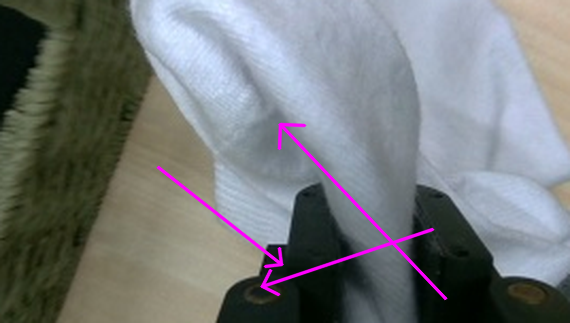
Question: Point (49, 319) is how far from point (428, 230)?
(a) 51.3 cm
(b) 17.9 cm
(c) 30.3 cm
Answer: (b)

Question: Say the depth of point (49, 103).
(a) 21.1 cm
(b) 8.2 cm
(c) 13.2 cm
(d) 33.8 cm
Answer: (c)

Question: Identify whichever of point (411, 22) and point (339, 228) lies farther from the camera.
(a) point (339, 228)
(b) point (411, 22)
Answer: (b)

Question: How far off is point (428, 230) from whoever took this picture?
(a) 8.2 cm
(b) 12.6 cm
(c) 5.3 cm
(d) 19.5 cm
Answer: (a)

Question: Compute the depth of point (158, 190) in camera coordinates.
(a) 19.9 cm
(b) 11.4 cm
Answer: (a)

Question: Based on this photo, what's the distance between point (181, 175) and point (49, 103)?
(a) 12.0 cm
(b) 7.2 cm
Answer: (b)

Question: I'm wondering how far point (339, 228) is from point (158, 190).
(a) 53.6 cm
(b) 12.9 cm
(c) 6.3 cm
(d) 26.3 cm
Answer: (b)

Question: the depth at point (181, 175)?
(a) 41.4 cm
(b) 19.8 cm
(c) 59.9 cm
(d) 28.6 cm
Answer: (b)

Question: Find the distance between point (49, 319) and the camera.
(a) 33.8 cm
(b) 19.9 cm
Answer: (b)

